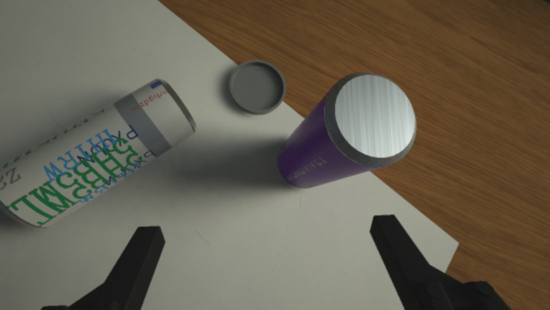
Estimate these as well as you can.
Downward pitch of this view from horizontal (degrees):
74
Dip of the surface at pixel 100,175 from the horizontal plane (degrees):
52
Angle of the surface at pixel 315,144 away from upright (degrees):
0
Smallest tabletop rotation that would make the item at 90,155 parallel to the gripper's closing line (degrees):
36
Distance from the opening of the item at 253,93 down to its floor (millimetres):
6
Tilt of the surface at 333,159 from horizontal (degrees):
90
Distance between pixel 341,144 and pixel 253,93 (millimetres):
158
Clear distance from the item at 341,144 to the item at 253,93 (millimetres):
32
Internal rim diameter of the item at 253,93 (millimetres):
52
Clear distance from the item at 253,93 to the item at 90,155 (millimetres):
46
